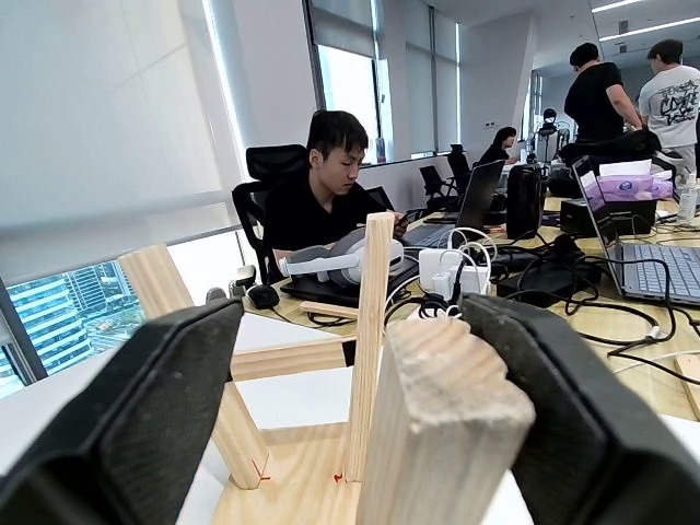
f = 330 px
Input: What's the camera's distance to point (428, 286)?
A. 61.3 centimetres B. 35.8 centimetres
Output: A
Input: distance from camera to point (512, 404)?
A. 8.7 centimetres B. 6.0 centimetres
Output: B
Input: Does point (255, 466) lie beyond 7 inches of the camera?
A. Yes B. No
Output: A
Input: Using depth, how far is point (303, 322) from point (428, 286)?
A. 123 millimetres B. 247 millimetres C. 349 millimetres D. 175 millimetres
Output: B
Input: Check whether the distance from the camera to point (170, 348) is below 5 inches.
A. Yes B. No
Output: A
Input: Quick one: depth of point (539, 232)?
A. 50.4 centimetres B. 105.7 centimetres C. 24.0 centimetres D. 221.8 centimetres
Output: B
